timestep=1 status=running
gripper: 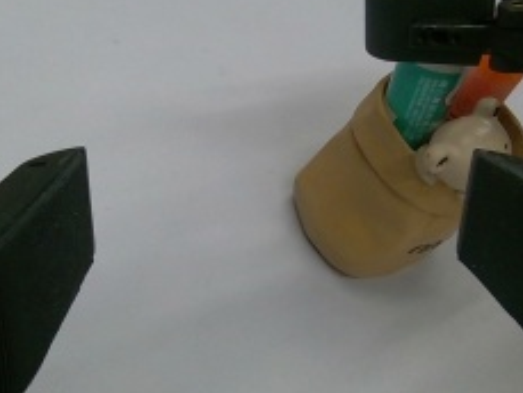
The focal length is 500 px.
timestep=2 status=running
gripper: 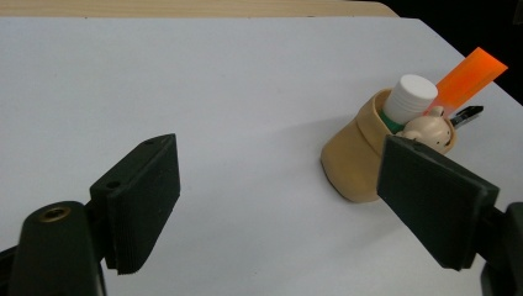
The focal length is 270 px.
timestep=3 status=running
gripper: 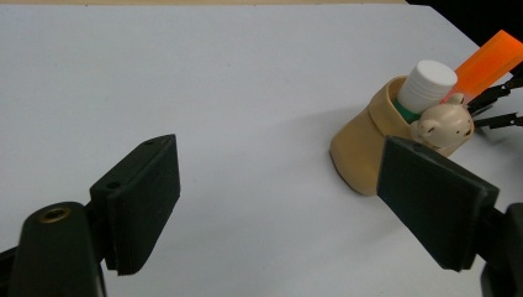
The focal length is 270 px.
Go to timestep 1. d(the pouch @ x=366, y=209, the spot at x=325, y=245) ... 3.2 centimeters
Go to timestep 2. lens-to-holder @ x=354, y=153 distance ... 21.4 centimeters
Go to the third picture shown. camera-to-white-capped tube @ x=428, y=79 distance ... 16.4 centimeters
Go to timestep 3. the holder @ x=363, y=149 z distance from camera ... 20.8 centimeters
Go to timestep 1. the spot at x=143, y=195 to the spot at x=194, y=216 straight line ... 2.7 centimeters
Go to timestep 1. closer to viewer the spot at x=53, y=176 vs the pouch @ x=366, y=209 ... the spot at x=53, y=176
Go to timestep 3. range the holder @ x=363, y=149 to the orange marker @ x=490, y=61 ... 10.2 centimeters
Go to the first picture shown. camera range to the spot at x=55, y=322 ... 8.4 centimeters
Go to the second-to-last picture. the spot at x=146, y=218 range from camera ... 7.6 centimeters
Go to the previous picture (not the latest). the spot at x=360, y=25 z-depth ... 45.4 centimeters
